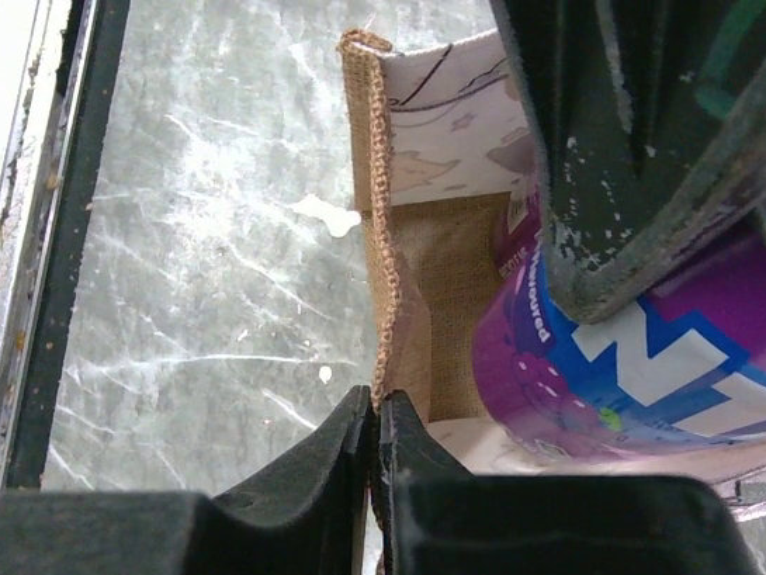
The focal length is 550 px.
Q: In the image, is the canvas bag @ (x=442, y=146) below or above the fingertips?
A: above
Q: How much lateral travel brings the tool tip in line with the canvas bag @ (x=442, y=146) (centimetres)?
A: 1.8 centimetres to the right
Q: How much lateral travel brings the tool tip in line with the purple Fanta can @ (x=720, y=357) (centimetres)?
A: 5.1 centimetres to the right
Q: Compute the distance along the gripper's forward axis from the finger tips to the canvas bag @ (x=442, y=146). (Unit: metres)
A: 0.087 metres
